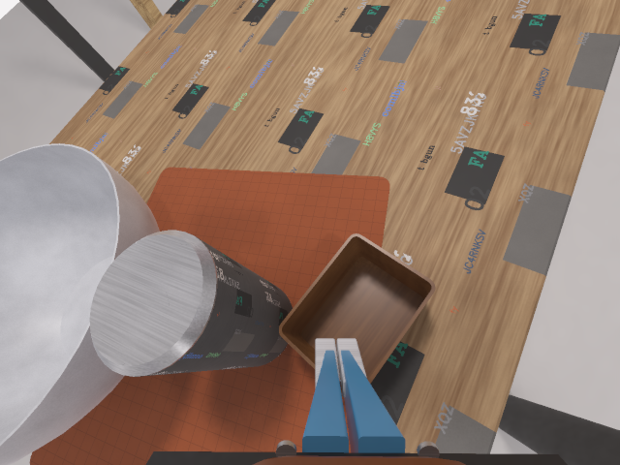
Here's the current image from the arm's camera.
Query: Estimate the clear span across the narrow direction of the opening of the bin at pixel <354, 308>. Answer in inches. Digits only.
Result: 2.3
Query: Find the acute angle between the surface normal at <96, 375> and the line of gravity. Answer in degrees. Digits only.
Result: 82
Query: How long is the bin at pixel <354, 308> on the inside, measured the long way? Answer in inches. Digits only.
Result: 3.1
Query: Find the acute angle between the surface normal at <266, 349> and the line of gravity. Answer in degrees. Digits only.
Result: 90
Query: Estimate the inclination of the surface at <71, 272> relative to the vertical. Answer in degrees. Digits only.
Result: 53
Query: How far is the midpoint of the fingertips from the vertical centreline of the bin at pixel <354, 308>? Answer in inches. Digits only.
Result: 0.9
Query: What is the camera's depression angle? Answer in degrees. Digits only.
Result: 63
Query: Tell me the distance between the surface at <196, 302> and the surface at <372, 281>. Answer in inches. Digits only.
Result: 5.6
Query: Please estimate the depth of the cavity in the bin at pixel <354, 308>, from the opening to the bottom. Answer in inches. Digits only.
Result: 1.8
